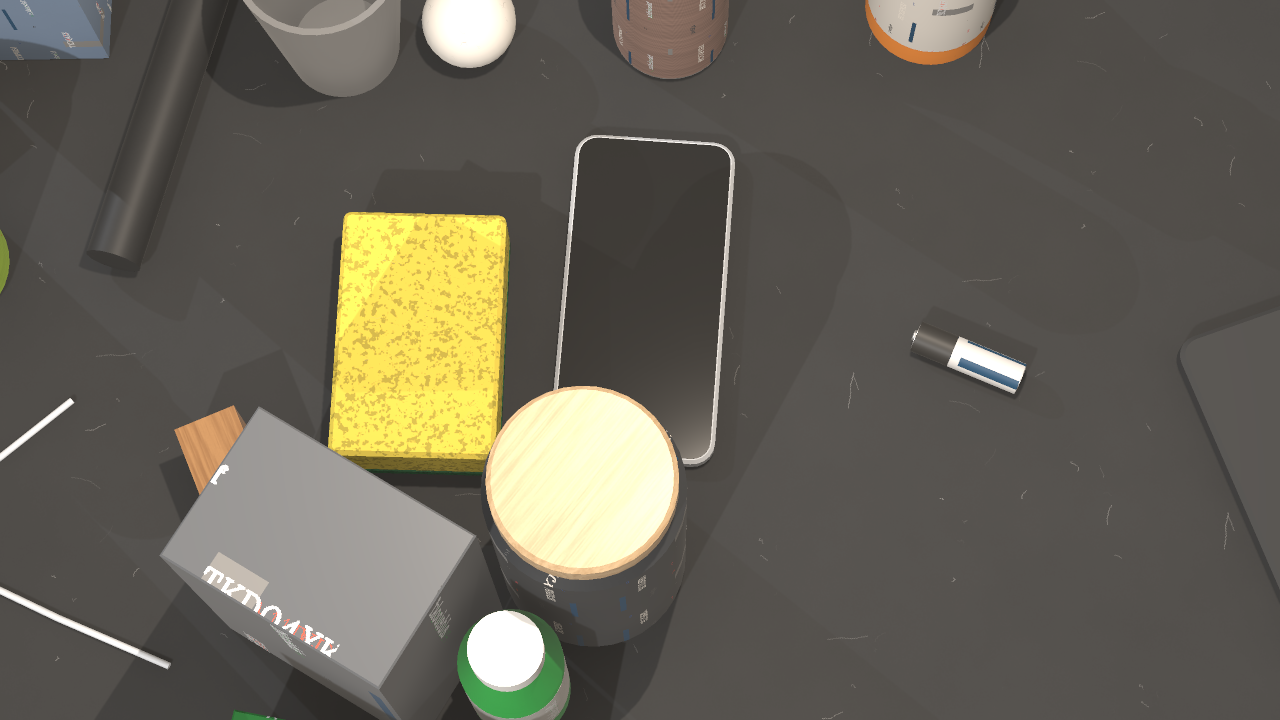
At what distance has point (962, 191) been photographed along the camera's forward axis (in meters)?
1.137

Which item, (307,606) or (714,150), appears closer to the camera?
(307,606)

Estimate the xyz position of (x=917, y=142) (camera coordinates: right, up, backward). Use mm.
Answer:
(127, 99, -1143)

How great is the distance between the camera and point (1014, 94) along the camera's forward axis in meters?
1.149

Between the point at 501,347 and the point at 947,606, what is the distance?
0.735ft

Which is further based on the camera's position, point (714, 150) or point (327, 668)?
point (714, 150)

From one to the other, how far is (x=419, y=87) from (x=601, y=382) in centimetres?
16.7

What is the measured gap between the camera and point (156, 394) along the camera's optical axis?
1.115 meters

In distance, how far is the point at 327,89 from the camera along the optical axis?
114.3cm

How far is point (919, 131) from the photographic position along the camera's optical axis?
1.145 m

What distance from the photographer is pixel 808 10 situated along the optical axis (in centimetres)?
116.2

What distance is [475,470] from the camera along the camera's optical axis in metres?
1.092

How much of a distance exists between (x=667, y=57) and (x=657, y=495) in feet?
0.854

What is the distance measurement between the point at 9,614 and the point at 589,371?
10.78 inches

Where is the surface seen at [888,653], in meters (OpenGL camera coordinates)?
(0.107, -0.127, -1.078)

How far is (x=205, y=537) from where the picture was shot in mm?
936

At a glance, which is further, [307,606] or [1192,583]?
[1192,583]
